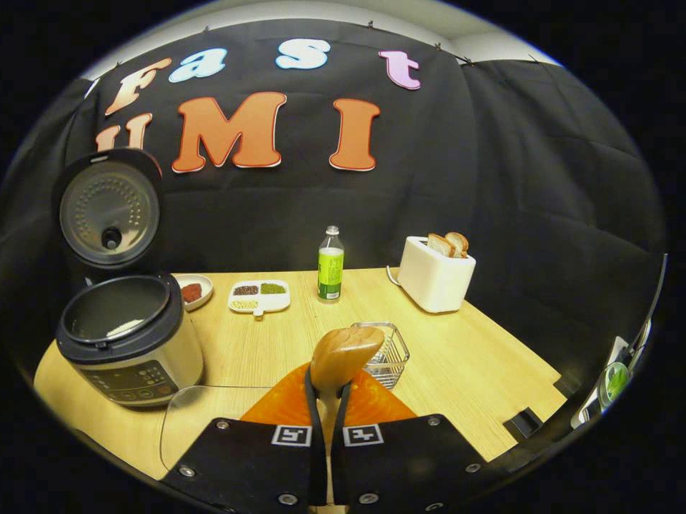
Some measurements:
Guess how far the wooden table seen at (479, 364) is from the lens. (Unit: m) 0.343
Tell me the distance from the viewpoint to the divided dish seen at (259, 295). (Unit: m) 0.556
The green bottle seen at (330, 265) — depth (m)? 0.529
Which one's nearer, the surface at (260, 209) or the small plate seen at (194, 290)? small plate seen at (194, 290)
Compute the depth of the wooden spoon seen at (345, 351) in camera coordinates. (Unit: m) 0.099
